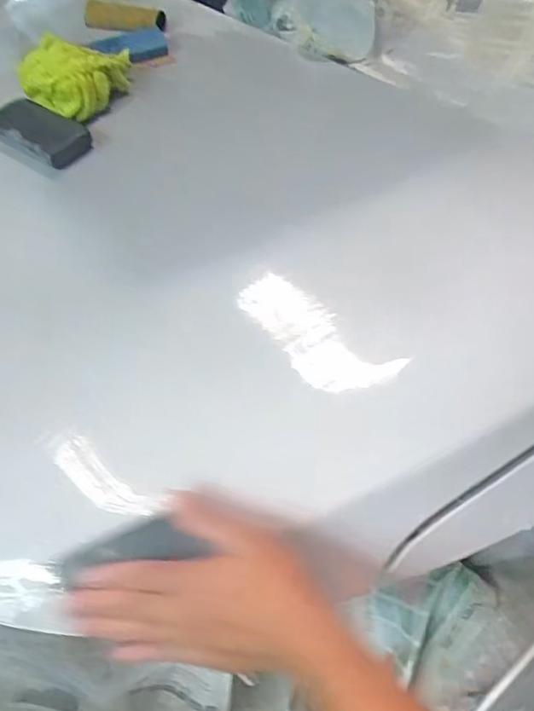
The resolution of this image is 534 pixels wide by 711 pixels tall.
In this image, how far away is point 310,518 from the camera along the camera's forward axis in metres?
0.393

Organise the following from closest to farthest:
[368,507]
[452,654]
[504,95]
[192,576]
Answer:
[192,576], [368,507], [452,654], [504,95]

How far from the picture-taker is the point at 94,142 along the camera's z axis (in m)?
0.572

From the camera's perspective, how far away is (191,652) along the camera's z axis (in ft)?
1.153

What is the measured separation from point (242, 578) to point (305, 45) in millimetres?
640

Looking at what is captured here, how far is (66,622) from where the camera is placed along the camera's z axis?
37.1cm

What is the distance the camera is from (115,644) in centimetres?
36.9

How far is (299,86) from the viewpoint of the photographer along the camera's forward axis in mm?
673

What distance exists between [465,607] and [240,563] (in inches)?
10.87

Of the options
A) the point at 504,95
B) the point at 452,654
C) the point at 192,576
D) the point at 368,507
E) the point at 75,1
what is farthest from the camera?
the point at 75,1

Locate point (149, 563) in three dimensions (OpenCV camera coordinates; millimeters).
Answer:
(-84, 150, 366)

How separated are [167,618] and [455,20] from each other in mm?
781

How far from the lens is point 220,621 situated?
34.0 centimetres

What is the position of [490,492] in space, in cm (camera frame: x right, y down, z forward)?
(18.1, 11.1, 41.3)

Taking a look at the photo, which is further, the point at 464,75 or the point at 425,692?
the point at 464,75

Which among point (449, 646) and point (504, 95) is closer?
point (449, 646)

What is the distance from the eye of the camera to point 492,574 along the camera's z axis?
1.627 ft

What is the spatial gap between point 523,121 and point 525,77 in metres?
0.053

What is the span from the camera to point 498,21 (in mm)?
644

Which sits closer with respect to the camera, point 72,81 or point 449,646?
point 449,646

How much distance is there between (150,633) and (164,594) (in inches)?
1.20

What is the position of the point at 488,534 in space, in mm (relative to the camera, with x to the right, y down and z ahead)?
(180, 146, 413)

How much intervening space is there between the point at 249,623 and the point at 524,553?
293 millimetres
